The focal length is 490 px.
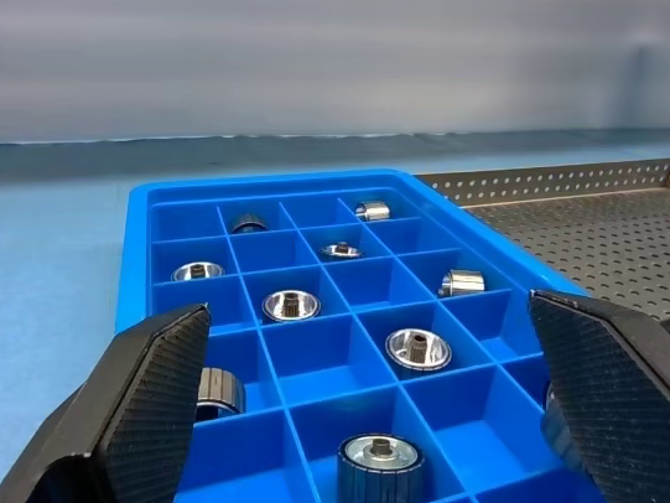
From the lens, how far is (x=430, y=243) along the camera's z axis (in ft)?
1.21

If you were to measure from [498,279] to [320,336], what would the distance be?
0.12 metres

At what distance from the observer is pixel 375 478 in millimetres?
172

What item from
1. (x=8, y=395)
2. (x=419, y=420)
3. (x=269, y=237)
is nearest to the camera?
(x=419, y=420)

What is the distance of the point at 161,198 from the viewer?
13.81 inches

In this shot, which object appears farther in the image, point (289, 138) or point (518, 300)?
point (289, 138)

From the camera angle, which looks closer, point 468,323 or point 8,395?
point 8,395

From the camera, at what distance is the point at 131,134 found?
648mm

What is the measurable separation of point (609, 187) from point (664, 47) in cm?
45.0

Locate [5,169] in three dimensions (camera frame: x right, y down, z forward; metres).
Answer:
(-0.359, -0.090, 0.515)

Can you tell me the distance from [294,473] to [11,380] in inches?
6.62

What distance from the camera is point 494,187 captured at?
522 mm

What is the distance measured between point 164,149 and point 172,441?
588mm

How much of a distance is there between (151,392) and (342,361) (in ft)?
0.65

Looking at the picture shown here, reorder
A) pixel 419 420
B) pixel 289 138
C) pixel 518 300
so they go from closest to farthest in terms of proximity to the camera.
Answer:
pixel 419 420
pixel 518 300
pixel 289 138

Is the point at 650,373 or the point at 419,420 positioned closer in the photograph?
the point at 650,373

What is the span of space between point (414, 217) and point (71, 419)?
0.33 m

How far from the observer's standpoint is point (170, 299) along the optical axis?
0.889 feet

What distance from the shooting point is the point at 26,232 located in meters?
0.39

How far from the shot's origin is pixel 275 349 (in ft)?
0.83

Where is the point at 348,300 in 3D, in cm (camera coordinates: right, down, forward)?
(0.9, 3.3, 32.3)

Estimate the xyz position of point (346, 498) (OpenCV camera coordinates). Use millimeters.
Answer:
(4, 92, 182)

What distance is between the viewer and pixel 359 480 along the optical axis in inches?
6.87
